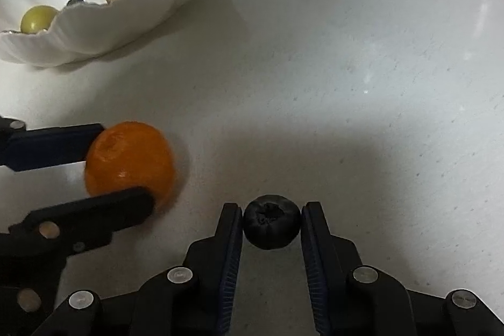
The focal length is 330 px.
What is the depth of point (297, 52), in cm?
22.9
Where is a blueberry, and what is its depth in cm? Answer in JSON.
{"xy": [270, 217], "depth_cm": 11.7}
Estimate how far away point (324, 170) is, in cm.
16.2
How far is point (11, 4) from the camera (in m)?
0.283
